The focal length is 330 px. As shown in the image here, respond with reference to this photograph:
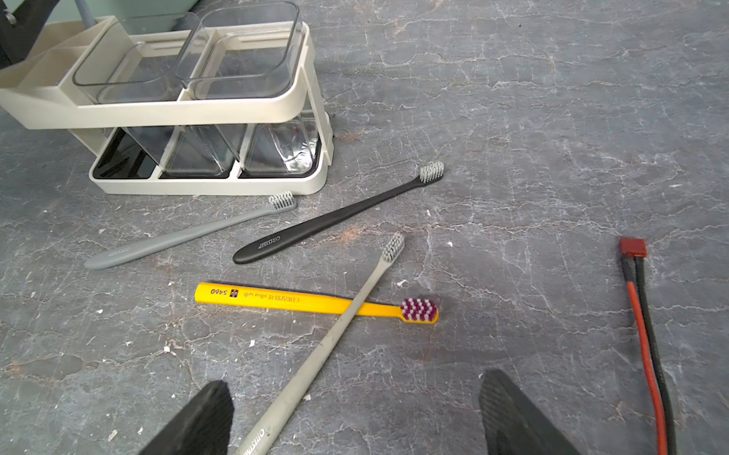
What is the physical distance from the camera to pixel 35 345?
24.1 centimetres

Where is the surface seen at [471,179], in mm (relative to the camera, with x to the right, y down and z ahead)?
(90, -39, 280)

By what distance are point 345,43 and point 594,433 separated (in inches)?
15.80

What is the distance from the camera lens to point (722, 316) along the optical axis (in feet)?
0.71

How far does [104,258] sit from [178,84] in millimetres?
155

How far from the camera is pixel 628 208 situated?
0.837ft

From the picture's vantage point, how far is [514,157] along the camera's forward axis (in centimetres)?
28.7

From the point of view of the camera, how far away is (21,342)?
24.3 centimetres

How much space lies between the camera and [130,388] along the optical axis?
8.70 inches

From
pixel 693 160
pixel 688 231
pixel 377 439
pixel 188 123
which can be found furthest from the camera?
pixel 693 160

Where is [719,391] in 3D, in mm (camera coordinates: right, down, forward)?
(201, 87, 197)

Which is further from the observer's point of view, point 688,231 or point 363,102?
point 363,102

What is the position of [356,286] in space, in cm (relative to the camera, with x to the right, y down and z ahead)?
(-0.7, 4.0, 24.4)

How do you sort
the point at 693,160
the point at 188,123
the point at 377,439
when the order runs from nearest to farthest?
the point at 377,439, the point at 188,123, the point at 693,160

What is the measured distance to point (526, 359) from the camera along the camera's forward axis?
0.694ft

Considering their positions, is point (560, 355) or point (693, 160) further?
point (693, 160)

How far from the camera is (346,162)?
0.30 metres

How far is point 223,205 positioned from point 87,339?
5.46 inches

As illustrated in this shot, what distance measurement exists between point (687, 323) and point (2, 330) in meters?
0.49

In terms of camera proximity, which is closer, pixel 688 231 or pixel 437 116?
pixel 688 231

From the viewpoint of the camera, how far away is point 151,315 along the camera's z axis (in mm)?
245

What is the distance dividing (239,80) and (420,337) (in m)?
0.20

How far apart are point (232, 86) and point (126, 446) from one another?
8.96 inches
